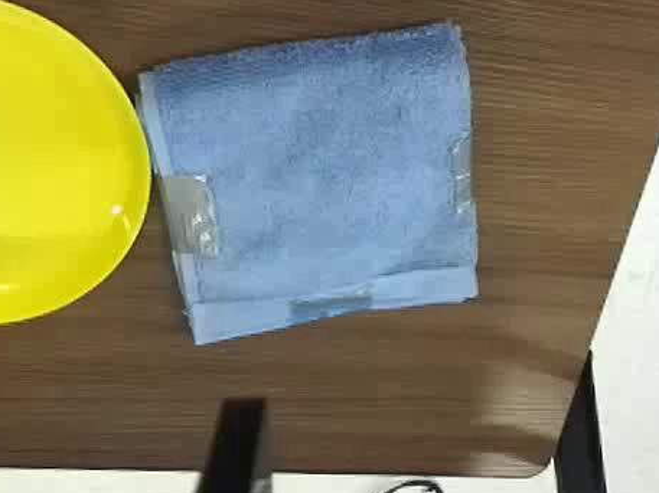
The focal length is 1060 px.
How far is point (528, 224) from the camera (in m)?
0.621
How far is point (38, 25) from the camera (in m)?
0.508
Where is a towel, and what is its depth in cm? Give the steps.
Pixel: (310, 141)
Opposite edges: (163, 206), (469, 155)
Apparent size = √((469 − 163)² + (206 − 155)²) = 310 px
Physical size ≈ 16.6 cm
Depth = focal length × physical size / apparent size = 1060 × 16.6 / 310 = 56.8 cm
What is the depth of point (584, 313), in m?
0.663
